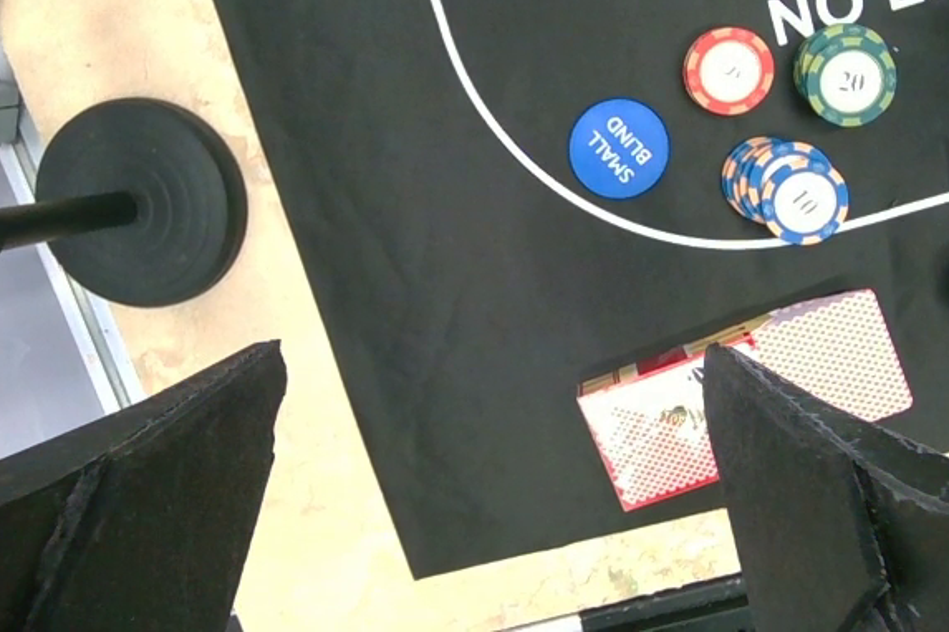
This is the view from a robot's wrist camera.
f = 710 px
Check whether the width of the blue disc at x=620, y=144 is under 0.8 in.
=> No
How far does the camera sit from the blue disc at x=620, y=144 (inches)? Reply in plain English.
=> From the lens, the blue disc at x=620, y=144 is about 13.7 in away.
